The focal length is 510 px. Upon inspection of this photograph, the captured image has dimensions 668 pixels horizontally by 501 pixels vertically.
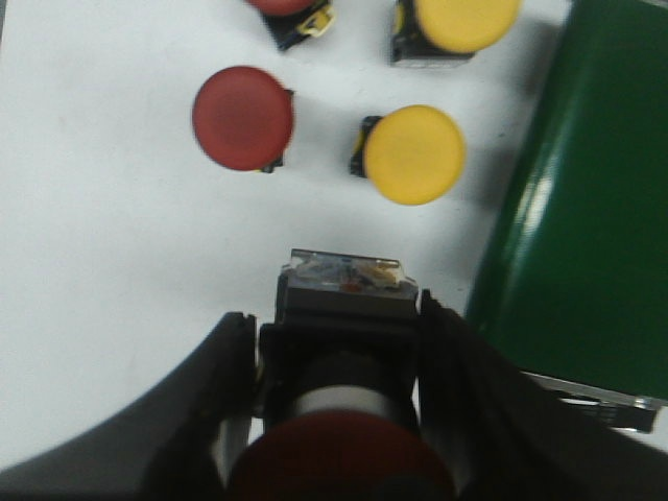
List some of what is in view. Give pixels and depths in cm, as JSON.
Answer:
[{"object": "white table", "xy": [95, 262], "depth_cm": 27.4}, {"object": "red button", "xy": [343, 391], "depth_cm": 9.9}]

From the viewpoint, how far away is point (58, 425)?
289 mm

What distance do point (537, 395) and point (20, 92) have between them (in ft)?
0.906

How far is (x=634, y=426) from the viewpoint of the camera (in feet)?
0.830

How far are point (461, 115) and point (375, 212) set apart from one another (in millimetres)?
67

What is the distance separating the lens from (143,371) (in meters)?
0.285

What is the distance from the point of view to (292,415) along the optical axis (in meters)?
0.097

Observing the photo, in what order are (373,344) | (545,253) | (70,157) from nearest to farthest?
(373,344) → (545,253) → (70,157)

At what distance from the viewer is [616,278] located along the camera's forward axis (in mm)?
212

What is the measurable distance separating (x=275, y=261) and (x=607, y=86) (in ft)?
0.573

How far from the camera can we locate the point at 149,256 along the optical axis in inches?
10.81

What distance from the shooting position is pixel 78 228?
271mm

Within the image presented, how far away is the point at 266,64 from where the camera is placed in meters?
0.261

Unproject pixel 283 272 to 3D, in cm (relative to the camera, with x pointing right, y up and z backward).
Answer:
(-1.3, -1.2, -13.1)

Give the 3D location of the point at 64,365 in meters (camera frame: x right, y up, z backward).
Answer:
(-0.148, -0.076, -0.283)

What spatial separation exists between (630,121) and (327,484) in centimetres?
18.6

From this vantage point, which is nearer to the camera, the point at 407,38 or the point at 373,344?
the point at 373,344

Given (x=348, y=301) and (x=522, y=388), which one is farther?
(x=348, y=301)
